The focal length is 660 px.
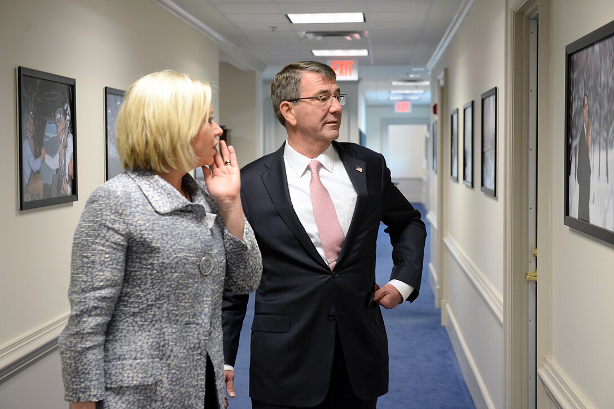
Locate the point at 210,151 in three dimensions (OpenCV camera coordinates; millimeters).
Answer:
(-226, -125, 1547)

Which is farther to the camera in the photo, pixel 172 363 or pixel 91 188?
pixel 91 188

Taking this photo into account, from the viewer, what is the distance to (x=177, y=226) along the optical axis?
145cm

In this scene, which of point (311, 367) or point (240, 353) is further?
point (240, 353)

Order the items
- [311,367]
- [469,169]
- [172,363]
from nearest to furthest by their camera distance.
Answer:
[172,363]
[311,367]
[469,169]

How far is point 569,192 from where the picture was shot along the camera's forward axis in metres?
2.26

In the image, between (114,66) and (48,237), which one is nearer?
(48,237)

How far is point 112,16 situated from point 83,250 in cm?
340

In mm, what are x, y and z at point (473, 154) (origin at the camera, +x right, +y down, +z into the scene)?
(1195, -359, 4754)

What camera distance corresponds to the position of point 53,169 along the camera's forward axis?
3.45 m

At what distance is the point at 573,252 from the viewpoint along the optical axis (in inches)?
90.2

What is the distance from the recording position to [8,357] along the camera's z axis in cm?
301

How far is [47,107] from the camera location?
3369mm

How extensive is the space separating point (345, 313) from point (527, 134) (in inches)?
64.9

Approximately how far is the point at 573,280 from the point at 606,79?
774 mm

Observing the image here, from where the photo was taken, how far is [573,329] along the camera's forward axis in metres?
2.33

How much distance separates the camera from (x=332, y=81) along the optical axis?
2.31m

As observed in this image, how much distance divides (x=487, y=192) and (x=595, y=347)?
80.5 inches

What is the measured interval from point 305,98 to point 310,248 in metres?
0.54

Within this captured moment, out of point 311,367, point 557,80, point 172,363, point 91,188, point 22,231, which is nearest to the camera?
point 172,363

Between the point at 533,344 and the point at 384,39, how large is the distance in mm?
4835

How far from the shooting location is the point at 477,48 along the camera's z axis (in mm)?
4605

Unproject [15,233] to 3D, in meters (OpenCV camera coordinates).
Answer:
(-1.37, 0.13, 3.10)
